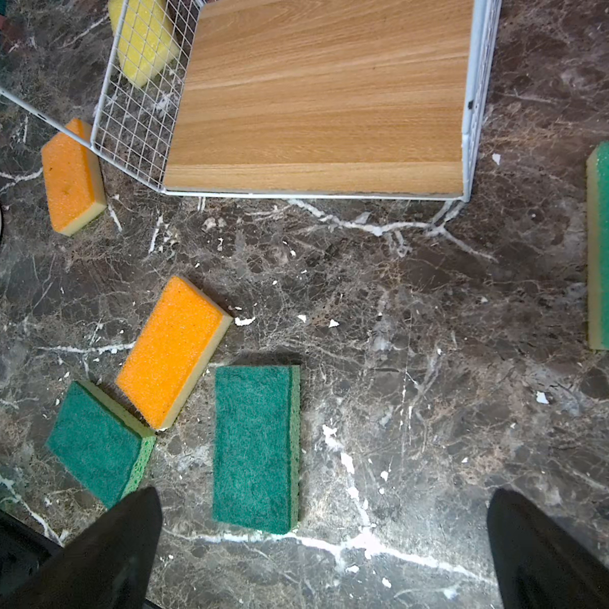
Q1. Would you mind estimating how wide the overhanging green sponge at (x=100, y=440) is? Answer in a sentence.
A1. The overhanging green sponge at (x=100, y=440) is roughly 7.8 centimetres across.

